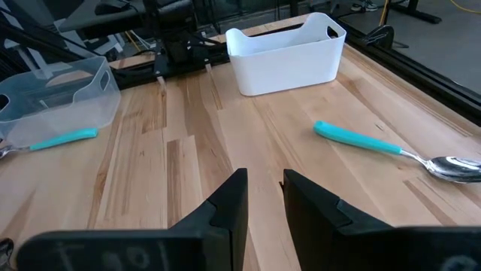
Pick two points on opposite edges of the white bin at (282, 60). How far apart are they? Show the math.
Actual span ≈ 18.5 cm
Edge pixels: (232, 64), (344, 42)
Apparent span = √((344 − 232)² + (64 − 42)²) = 114 px
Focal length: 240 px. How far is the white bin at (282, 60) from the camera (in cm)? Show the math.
Depth = focal length × actual span / apparent span = 240 × 18.5 / 114 = 38.9 cm
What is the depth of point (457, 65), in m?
1.826
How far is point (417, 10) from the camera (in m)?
2.636
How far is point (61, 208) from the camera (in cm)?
31.4
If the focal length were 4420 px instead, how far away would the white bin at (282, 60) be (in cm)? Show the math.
Depth = focal length × actual span / apparent span = 4420 × 18.5 / 114 = 717.3 cm
